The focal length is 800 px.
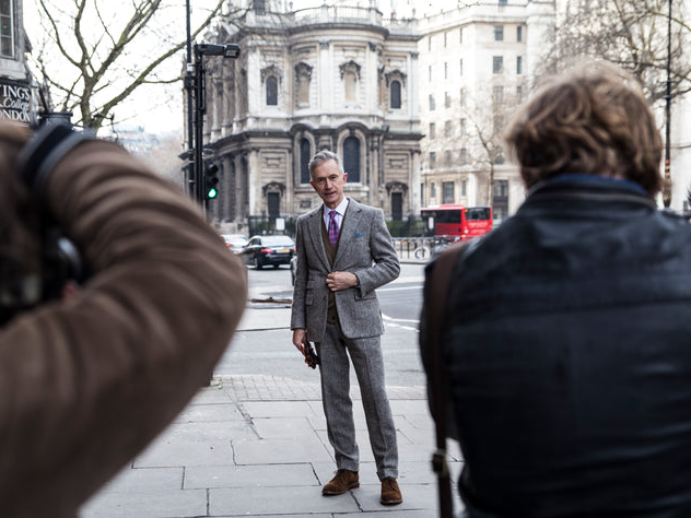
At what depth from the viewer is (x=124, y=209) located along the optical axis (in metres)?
1.03

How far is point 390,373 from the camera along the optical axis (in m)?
10.4

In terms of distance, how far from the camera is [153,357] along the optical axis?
3.10 ft

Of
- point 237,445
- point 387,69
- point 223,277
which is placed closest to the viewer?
point 223,277

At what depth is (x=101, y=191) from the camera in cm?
105

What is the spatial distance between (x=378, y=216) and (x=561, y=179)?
3.71m

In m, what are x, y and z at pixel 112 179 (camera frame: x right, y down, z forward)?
(-0.31, -0.11, 1.07)

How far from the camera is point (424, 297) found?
1715 mm

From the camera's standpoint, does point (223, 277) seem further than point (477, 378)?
No

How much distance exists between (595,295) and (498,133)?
62888mm

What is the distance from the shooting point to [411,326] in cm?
1588

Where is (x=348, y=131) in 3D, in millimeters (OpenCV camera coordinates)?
(219, -10235, 63938)

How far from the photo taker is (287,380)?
9461 mm

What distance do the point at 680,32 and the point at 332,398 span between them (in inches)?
1315

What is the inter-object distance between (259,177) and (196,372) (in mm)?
65950

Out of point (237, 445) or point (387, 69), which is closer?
point (237, 445)

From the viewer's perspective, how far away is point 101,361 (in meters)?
0.91

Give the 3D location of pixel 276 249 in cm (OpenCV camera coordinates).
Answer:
(-312, -42, 3572)

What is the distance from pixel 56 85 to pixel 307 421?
60.1 ft

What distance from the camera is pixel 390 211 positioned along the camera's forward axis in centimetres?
6756

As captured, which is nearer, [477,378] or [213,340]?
[213,340]

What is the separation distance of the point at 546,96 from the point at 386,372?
357 inches

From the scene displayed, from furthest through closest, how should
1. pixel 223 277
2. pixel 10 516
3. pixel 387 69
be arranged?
pixel 387 69
pixel 223 277
pixel 10 516
